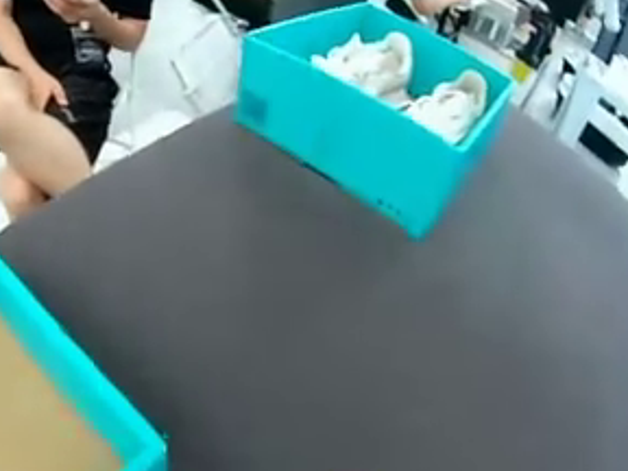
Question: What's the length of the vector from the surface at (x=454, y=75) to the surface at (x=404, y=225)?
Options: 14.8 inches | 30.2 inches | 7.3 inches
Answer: 14.8 inches

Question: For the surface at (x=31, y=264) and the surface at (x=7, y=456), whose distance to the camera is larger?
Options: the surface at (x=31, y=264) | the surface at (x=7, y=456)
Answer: the surface at (x=31, y=264)

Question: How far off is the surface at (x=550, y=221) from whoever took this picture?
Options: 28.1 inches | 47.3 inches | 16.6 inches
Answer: 28.1 inches

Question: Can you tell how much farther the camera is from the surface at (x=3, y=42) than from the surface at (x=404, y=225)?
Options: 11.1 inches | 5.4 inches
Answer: 11.1 inches

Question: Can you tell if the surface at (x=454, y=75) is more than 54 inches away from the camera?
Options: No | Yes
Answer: No

